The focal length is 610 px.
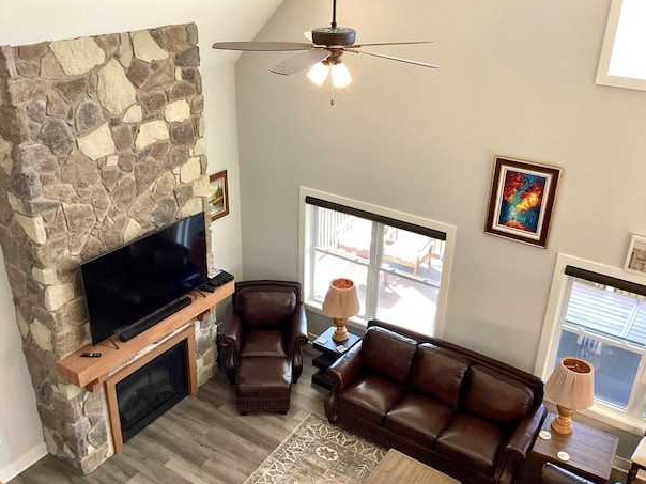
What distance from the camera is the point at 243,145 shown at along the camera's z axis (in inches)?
268

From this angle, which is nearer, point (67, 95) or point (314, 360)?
point (67, 95)

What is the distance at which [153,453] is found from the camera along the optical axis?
5.69 m

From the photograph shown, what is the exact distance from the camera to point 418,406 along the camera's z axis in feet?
18.6

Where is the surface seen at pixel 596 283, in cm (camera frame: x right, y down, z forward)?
(230, 35, 514)

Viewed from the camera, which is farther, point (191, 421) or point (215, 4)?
point (191, 421)

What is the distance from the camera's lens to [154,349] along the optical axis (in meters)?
5.79

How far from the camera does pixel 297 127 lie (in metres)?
6.32

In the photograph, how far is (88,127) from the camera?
4.71m

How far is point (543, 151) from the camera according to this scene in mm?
4990

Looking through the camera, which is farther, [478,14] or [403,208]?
[403,208]

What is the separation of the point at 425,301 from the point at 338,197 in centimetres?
141

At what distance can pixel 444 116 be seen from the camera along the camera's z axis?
5.37 meters

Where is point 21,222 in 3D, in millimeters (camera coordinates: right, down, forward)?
(-2211, -141, 4525)

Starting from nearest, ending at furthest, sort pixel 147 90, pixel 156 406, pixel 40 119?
pixel 40 119 → pixel 147 90 → pixel 156 406

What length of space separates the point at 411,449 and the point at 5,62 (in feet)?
14.6

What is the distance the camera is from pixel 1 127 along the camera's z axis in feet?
14.1

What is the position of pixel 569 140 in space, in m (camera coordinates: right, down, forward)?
(1.95, -0.81, 4.85)

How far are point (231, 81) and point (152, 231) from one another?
1.96 meters

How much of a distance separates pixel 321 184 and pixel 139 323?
2.29 meters

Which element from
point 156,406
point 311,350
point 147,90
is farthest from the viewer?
point 311,350

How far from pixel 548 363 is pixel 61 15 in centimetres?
488

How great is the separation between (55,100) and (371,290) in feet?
11.9
